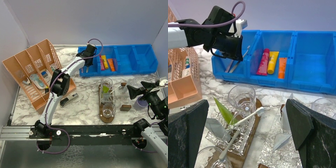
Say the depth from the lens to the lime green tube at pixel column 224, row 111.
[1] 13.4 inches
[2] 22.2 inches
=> 1
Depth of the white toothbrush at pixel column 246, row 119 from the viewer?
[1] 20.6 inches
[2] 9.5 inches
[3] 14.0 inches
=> 3
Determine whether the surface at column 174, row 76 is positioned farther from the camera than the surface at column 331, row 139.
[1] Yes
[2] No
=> 1
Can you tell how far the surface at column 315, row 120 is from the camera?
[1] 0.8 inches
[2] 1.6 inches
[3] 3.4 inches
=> 3
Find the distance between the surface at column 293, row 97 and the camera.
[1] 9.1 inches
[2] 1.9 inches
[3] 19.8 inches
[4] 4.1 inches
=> 3
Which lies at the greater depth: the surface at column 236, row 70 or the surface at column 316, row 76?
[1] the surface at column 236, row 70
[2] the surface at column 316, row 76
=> 1
